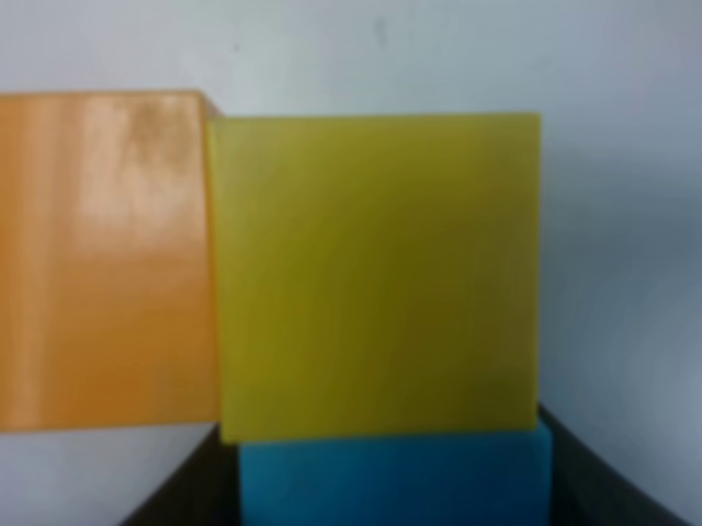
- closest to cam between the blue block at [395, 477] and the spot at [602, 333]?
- The blue block at [395, 477].
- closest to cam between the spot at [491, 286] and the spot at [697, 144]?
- The spot at [491, 286].
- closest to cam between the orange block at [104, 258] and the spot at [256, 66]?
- The orange block at [104, 258].
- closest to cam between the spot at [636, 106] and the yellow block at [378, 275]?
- The yellow block at [378, 275].
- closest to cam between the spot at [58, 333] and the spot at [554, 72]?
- The spot at [58, 333].
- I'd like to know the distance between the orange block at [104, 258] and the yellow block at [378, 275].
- 35 millimetres.
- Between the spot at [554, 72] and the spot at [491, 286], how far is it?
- 55 millimetres.
